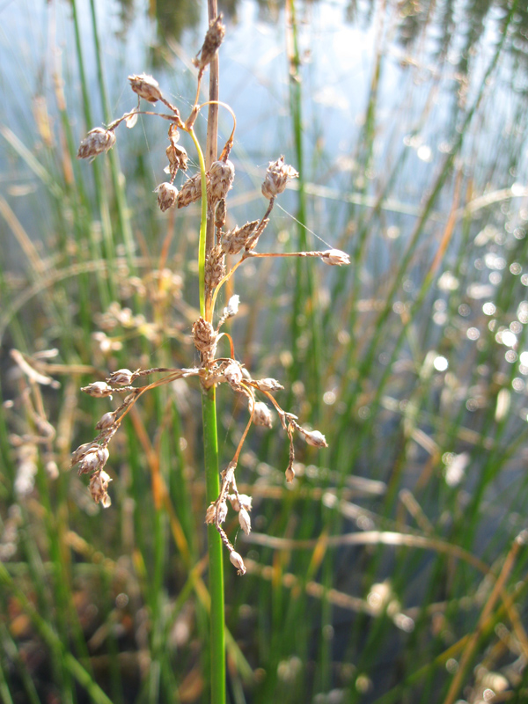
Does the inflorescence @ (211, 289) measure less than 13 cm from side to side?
yes

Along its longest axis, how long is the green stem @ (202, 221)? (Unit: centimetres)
3.7

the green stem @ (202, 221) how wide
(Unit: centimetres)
0.1

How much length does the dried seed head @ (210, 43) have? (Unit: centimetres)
1.0

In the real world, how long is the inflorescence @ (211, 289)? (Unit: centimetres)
10.6

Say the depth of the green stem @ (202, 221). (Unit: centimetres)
13.3

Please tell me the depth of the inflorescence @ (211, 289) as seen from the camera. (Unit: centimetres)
13.5

